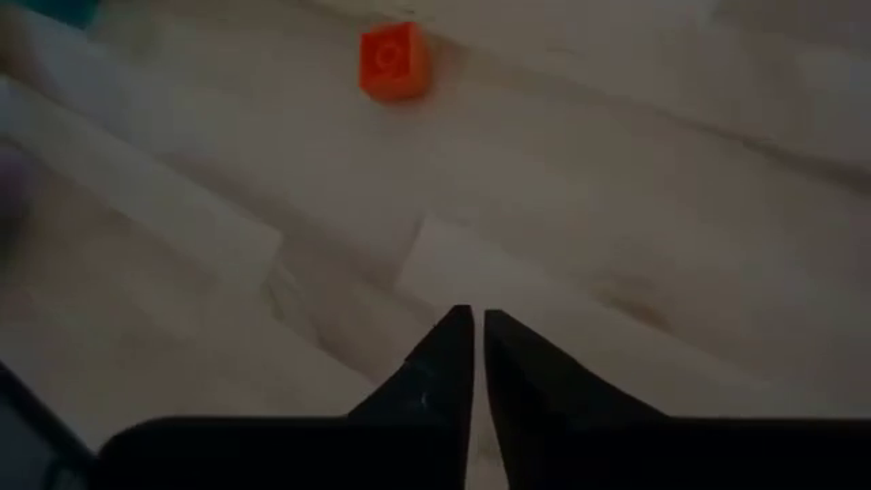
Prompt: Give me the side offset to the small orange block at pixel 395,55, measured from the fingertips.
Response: My estimate is 0.034 meters left.

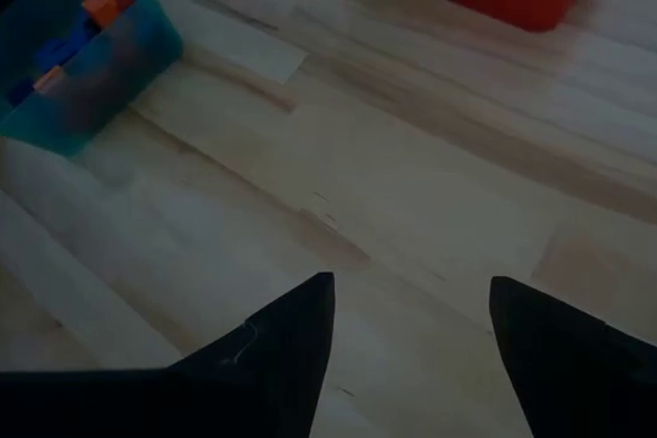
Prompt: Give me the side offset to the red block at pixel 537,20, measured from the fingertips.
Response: My estimate is 0.120 meters right.

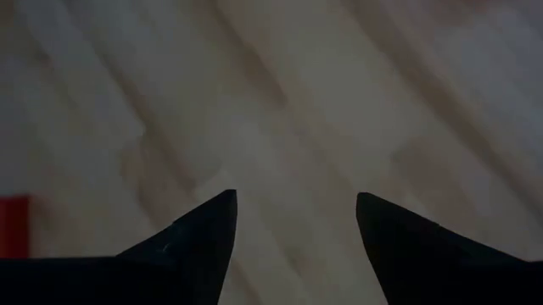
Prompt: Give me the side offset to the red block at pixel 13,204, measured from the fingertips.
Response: My estimate is 0.265 meters left.

